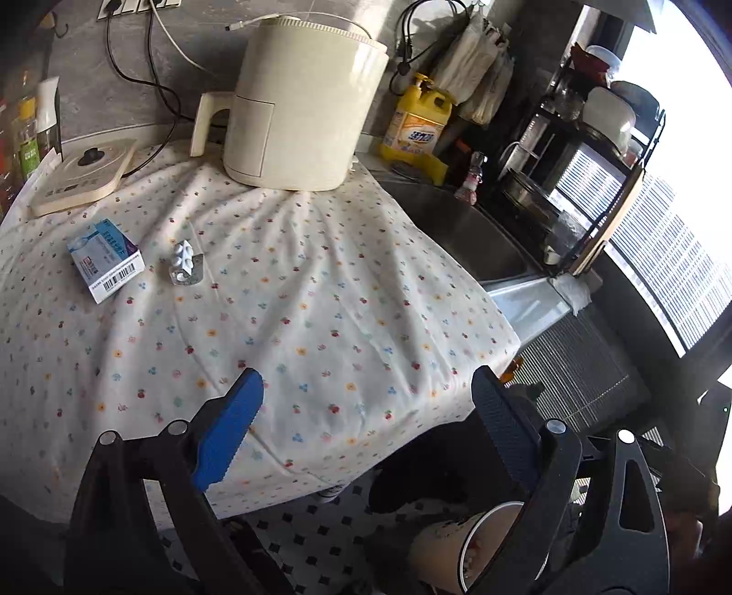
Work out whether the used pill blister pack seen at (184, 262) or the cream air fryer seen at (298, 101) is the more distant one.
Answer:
cream air fryer
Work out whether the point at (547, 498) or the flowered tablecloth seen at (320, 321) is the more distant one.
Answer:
flowered tablecloth seen at (320, 321)
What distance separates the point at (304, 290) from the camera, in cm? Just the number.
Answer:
27.3
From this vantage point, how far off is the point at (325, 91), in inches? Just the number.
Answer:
11.3
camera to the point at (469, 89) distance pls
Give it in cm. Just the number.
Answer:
53.7
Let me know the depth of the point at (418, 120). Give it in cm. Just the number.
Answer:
57.3
